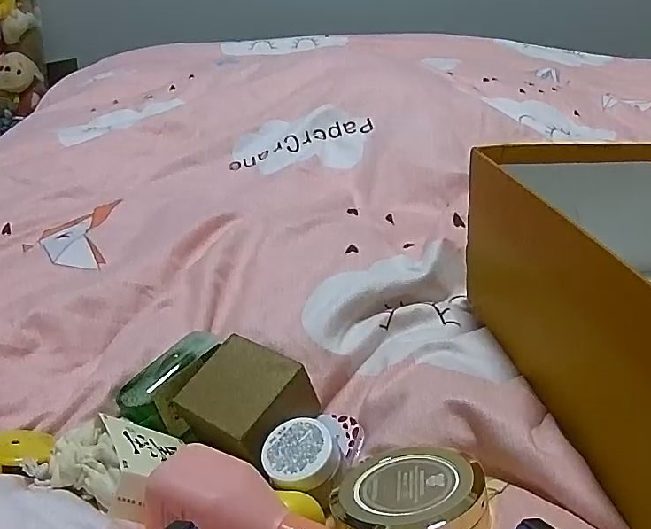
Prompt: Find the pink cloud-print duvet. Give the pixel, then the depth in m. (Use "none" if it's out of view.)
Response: (195, 245), 0.562 m

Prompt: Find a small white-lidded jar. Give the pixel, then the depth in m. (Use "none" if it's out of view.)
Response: (301, 455), 0.338 m

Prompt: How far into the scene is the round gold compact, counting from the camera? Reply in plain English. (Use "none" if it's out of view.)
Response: Close to 0.295 m.

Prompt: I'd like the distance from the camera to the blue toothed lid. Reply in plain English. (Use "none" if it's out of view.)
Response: none

